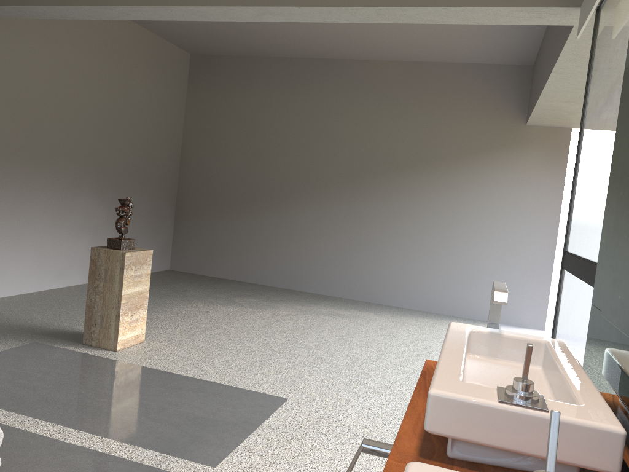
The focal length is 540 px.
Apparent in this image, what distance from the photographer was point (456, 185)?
6.50 m

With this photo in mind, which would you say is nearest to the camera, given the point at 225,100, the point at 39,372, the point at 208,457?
the point at 208,457

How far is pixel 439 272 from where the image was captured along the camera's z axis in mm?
6576

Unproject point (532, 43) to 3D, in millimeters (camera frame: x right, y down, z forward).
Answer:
(2194, -1880, 5472)

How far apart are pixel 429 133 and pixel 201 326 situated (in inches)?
142

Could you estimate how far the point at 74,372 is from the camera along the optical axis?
3312 mm

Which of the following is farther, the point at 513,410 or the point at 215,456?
the point at 215,456

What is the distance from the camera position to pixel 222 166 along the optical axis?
24.2 ft

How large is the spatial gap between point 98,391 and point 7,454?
77 centimetres

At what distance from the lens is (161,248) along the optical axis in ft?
24.2

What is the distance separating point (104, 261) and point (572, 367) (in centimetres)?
323

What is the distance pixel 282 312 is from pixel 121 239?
2.24 m

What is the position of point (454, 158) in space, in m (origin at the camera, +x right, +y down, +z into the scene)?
(1.67, -0.85, 6.49)

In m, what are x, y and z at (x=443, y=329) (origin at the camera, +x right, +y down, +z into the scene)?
(1.35, 1.04, 5.70)

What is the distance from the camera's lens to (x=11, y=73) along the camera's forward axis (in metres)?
4.79

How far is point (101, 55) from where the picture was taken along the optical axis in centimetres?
583

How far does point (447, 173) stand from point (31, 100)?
449 centimetres

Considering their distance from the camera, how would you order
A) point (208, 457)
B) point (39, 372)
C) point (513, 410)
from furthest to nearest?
point (39, 372) > point (208, 457) > point (513, 410)

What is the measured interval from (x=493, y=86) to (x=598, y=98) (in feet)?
3.72

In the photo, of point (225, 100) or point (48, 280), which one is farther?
point (225, 100)

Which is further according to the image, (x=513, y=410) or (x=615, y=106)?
(x=615, y=106)

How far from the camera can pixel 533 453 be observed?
1011mm

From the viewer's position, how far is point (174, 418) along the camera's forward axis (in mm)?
2817
